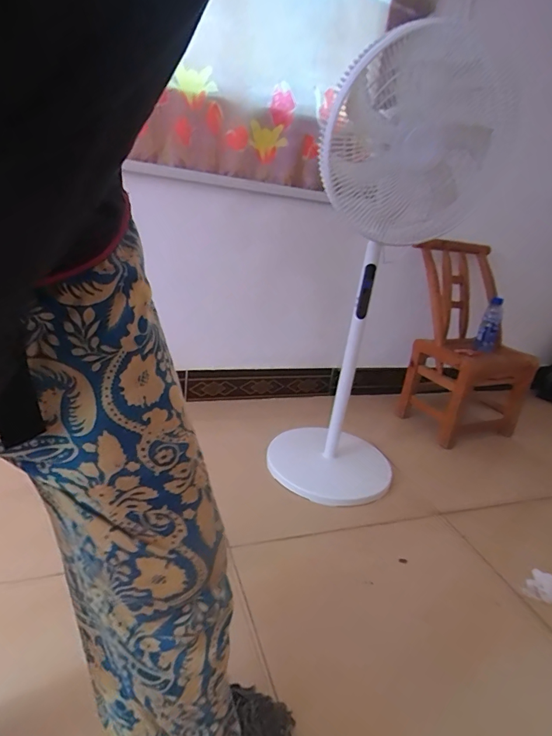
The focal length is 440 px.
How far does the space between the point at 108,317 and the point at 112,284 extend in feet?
0.096

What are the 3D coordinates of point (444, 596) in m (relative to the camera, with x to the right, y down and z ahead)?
(0.375, 0.507, 0.970)

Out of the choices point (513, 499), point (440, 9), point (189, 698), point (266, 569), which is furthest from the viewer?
point (440, 9)

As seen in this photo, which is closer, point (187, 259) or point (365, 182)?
point (365, 182)

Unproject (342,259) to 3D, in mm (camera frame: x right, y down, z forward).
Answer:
(242, -396, 1600)

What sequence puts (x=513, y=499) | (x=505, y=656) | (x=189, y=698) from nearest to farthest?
(x=189, y=698) < (x=505, y=656) < (x=513, y=499)

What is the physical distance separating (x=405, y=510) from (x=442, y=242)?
1.351 metres

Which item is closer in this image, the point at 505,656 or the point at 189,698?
the point at 189,698

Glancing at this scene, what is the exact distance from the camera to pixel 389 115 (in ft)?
3.028

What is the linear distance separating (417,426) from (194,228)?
1334mm

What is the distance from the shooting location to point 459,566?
104.9 cm

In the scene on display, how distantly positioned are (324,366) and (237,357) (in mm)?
486

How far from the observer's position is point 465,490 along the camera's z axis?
145.0 centimetres

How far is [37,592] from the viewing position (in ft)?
2.744

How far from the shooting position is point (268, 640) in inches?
36.18

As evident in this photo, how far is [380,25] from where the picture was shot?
1374mm

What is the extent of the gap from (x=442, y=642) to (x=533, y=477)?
0.861m

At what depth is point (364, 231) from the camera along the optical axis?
1.104 m

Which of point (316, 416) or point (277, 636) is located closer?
point (277, 636)

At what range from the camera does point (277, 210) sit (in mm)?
1708

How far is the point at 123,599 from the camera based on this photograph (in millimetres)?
384

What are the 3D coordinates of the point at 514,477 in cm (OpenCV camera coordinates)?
(82.3, 37.8, 150.8)

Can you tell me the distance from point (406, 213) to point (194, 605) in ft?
3.404
